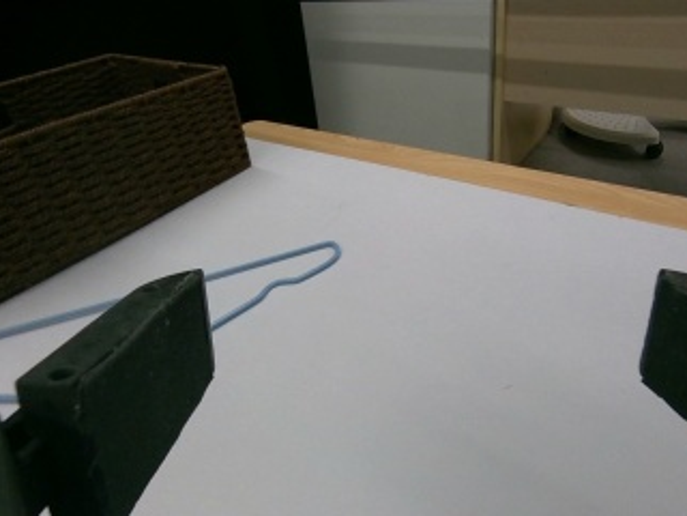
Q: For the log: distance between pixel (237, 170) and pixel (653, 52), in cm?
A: 115.7
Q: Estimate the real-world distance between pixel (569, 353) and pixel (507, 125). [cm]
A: 140.6
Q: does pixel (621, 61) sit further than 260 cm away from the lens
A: No.
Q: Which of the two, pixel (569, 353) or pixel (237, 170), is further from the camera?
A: pixel (237, 170)
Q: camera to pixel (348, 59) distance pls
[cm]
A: 164.8
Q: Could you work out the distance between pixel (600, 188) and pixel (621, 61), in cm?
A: 99.7
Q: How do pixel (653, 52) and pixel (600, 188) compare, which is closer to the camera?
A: pixel (600, 188)
